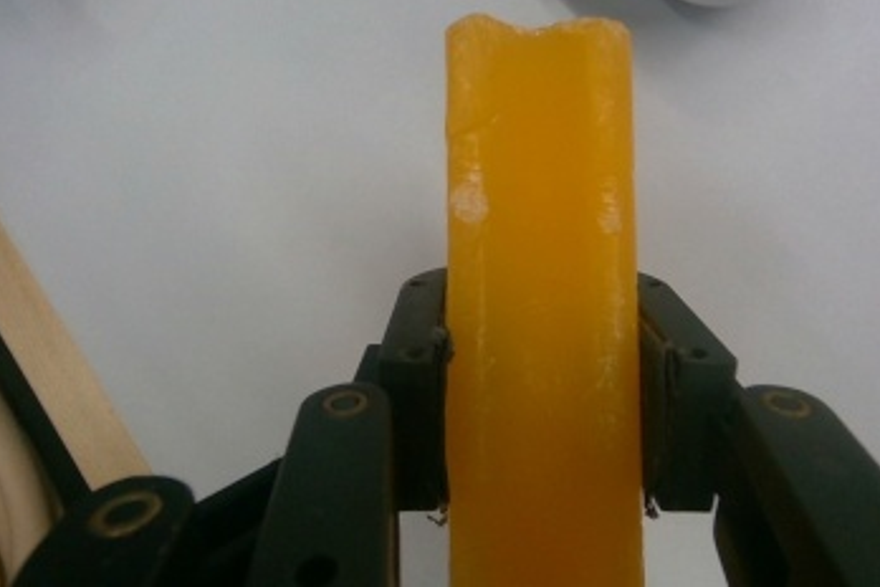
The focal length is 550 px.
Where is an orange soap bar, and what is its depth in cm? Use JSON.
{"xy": [542, 441], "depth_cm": 8.2}
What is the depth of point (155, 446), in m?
0.201
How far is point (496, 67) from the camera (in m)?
0.084
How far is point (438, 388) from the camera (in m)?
0.078
